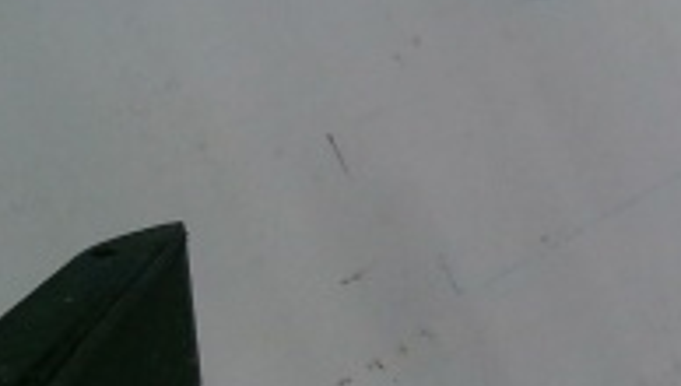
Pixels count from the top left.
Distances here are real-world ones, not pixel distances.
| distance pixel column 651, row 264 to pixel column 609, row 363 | 3 centimeters. |
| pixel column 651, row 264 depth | 24 centimeters. |
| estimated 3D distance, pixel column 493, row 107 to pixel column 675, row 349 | 10 centimeters. |
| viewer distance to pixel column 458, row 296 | 24 centimeters. |
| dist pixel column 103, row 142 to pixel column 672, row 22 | 19 centimeters. |
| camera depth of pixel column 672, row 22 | 25 centimeters. |
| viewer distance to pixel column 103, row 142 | 25 centimeters. |
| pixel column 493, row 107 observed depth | 25 centimeters. |
